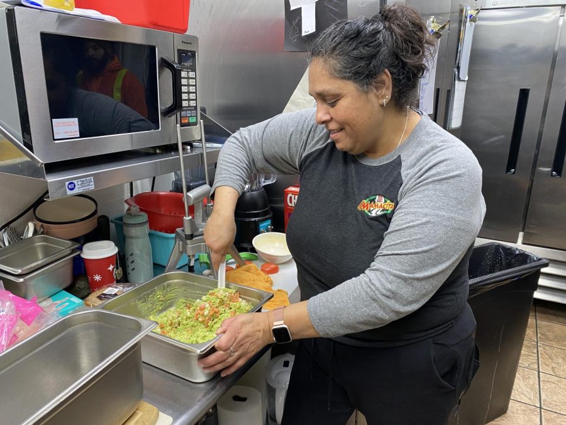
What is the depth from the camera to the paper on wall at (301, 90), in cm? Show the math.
Edge pixels: (308, 68), (283, 112)
Actual size across the view: about 23.3 cm
Size in the image = sqrt((308 - 283)^2 + (112 - 68)^2) = 51 px
Focal length: about 410 px
Depth = focal length * actual size / size in the image = 410 * 23.3 / 51 = 187.3 cm
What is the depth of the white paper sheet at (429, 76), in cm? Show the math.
Edge pixels: (436, 39), (429, 114)
Actual size across the view: about 35.4 cm
Size in the image = sqrt((436 - 429)^2 + (114 - 39)^2) = 75 px
Depth = focal length * actual size / size in the image = 410 * 35.4 / 75 = 193.5 cm
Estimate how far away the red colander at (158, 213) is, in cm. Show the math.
Edge pixels: (124, 201), (184, 202)
Actual size across the view: about 23.5 cm
Size in the image = sqrt((184 - 124)^2 + (202 - 201)^2) = 60 px
Depth = focal length * actual size / size in the image = 410 * 23.5 / 60 = 160.6 cm
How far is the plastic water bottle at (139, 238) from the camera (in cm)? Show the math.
Edge pixels: (133, 202), (140, 283)
Actual size across the view: about 28.1 cm
Size in the image = sqrt((140 - 133)^2 + (283 - 202)^2) = 81 px
Depth = focal length * actual size / size in the image = 410 * 28.1 / 81 = 142.2 cm
